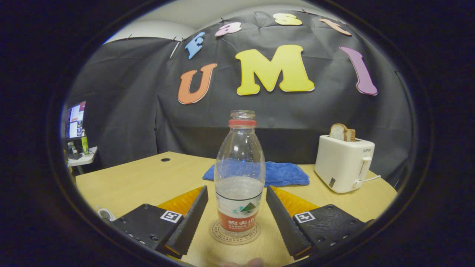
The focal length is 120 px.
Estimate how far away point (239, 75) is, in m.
0.521
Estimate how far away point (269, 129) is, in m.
0.516
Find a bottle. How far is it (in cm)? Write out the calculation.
Location: (239, 166)
Endpoints: (214, 173), (265, 173)
Apparent size = 265 - 214 = 51 px
Physical size: about 5.7 cm
Distance from the camera = focal length * physical size / apparent size = 120 * 5.7 / 51 = 13.4 cm
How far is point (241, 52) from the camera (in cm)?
47.4
